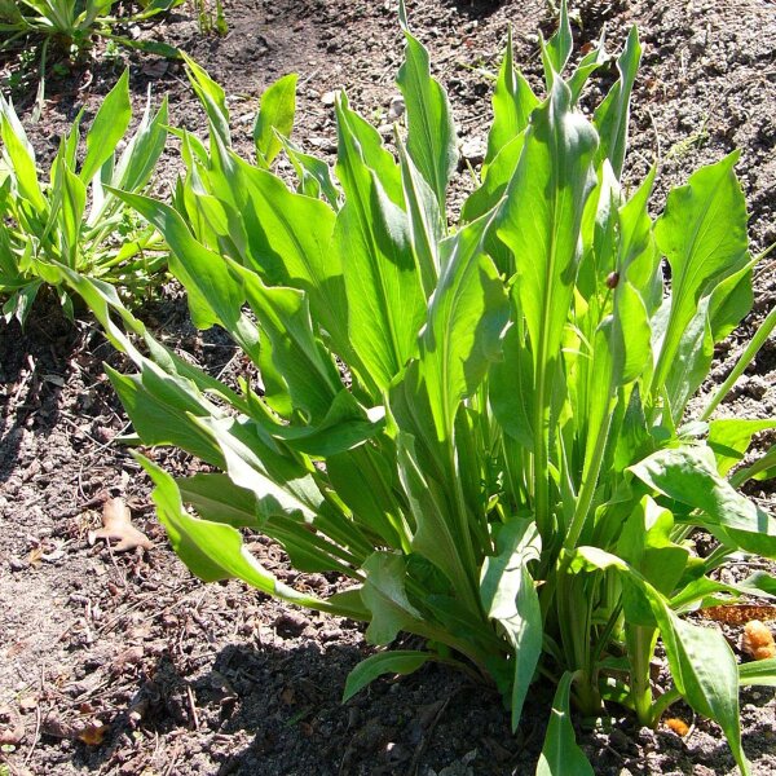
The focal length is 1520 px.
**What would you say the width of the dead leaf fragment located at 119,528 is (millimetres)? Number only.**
39

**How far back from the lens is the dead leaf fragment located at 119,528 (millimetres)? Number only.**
1195

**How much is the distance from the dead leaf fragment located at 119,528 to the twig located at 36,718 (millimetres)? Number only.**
177

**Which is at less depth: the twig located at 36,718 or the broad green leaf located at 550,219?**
broad green leaf

